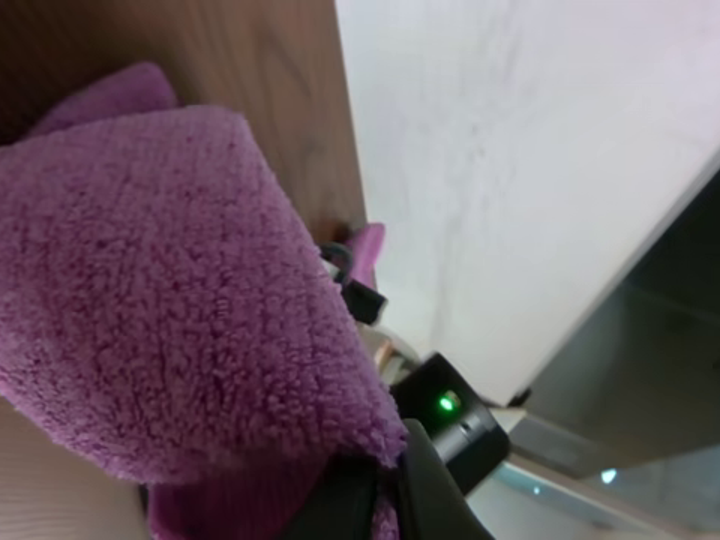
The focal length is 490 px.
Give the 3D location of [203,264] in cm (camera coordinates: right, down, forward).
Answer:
(-3.3, -0.1, 10.4)

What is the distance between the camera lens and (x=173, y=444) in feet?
0.313

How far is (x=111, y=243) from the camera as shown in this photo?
10.6 cm

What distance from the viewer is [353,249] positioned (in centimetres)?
61.4

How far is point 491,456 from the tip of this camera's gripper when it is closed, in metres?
0.175

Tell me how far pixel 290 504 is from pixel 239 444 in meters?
0.015

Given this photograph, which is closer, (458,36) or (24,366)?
(24,366)

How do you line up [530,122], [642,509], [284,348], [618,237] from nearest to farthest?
[284,348] < [530,122] < [618,237] < [642,509]

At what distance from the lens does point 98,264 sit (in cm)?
10.3

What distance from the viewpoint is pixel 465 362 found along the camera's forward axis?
1.264 metres

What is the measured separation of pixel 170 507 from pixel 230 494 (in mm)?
14

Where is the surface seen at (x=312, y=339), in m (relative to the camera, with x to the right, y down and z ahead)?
(-0.009, 0.014, 0.095)

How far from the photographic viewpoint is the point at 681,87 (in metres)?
0.402

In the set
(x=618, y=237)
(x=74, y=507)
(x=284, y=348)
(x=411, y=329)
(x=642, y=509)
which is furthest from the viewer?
(x=642, y=509)

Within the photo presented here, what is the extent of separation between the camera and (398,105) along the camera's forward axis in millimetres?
538

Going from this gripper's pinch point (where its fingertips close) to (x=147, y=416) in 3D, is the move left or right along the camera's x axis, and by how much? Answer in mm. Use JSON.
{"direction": "left", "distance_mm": 44}

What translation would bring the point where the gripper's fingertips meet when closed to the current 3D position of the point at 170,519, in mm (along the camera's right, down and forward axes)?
(-41, 17, 4)

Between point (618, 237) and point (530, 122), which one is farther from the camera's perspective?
point (618, 237)

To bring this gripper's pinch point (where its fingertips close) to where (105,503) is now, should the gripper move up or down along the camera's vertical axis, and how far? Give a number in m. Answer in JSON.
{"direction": "down", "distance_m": 0.145}

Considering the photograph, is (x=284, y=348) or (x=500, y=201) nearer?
(x=284, y=348)

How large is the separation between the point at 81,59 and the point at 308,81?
23.3 centimetres

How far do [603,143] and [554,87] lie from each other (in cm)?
8.7

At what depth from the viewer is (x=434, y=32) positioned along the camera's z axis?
441 mm

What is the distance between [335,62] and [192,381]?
17.20 inches

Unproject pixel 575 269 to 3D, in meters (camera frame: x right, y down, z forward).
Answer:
(0.315, -0.001, 0.698)

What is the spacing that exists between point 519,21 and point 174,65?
284 mm

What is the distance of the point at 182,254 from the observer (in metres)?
0.105
